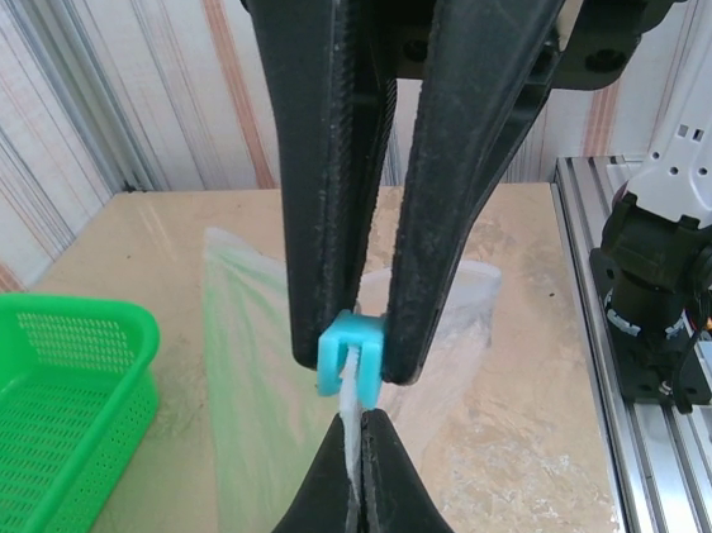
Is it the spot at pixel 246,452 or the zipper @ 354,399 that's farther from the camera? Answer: the spot at pixel 246,452
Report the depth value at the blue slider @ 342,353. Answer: 7.5 cm
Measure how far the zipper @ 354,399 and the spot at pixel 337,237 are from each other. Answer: 2.6 cm
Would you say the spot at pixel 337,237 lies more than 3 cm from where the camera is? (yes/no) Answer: yes
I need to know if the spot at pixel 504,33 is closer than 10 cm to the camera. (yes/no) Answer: yes
